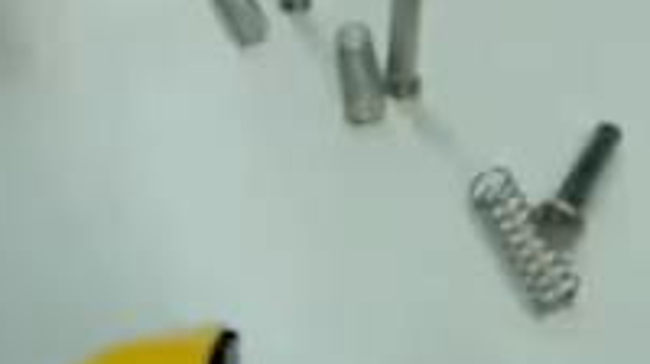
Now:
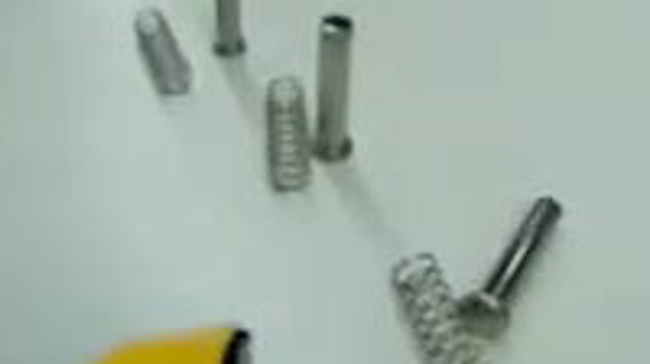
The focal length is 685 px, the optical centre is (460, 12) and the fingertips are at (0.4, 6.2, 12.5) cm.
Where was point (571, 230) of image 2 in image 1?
[628, 158]
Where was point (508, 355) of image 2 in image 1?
[584, 262]
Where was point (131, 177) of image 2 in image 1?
[210, 116]
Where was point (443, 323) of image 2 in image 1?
[520, 231]
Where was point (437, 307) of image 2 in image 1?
[513, 216]
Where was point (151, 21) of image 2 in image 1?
out of view
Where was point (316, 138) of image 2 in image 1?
[387, 76]
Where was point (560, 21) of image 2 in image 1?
out of view
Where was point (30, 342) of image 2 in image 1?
[96, 295]
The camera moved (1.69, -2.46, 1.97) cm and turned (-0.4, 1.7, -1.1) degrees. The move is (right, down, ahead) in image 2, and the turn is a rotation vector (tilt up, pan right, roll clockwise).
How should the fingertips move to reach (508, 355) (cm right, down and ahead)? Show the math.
Same point in image 1: (584, 262)
Lens distortion: too large to triangulate
Depth by eye ≈ 19.0 cm
Right of the camera ≈ 1.5 cm
Down from the camera ≈ 10.5 cm
From the fingertips = (right, down, depth) - fingertips = (1.5, 10.5, 19.0) - (0.4, 6.2, 12.5) = (1.1, 4.3, 6.5) cm
Between the fingers? no
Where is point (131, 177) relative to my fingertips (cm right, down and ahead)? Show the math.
Same point in image 1: (210, 116)
Lens distortion: too large to triangulate
Depth by eye ≈ 22.8 cm
Right of the camera ≈ -12.2 cm
Down from the camera ≈ 6.1 cm
From the fingertips = (right, down, depth) - fingertips = (-12.2, 6.1, 22.8) - (0.4, 6.2, 12.5) = (-12.6, -0.1, 10.3) cm
Between the fingers? no
